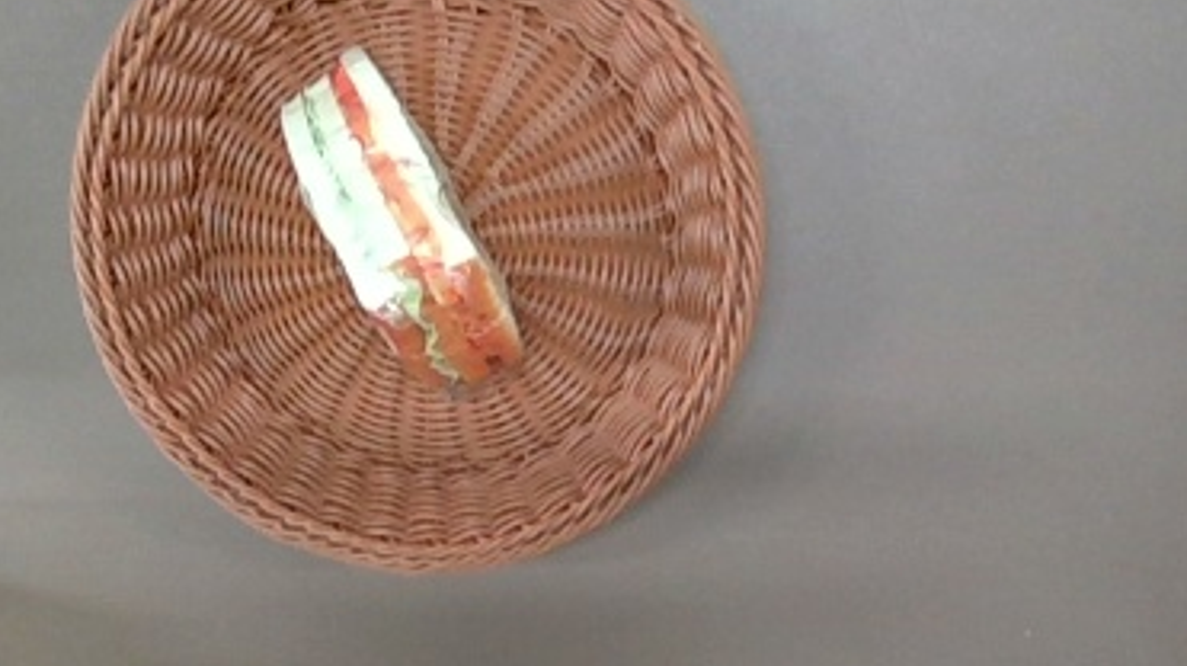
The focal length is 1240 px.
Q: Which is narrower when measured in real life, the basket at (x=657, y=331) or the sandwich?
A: sandwich
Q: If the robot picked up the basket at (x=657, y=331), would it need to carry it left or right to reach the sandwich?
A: left
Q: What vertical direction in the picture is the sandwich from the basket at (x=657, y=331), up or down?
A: up
